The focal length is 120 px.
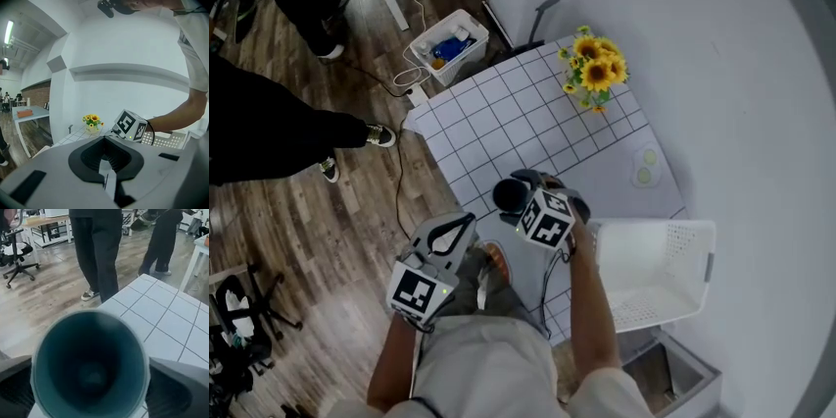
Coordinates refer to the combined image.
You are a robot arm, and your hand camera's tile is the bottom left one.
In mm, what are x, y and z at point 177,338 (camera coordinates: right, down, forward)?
(150, 54, 235)

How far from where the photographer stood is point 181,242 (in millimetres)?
3240

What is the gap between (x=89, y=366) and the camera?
12.2cm

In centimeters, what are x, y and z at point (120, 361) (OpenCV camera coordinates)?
(1.4, 4.1, 10.2)

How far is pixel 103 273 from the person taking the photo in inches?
38.04

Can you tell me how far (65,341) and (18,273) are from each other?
225.1cm

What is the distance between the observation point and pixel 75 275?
1704 millimetres

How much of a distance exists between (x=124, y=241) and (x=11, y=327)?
3.183 m

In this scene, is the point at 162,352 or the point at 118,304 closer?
the point at 162,352

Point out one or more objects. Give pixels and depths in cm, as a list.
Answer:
- cup (89, 372): 12.2 cm

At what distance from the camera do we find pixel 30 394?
6.9 cm

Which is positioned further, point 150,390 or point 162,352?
point 162,352

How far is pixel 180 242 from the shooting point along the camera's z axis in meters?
3.266

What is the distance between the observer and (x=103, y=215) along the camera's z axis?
2.197 feet

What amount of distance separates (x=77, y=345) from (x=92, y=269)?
1114mm

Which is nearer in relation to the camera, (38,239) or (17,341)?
(17,341)

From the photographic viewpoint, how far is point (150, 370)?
74 mm

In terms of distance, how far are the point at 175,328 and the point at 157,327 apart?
0.142ft
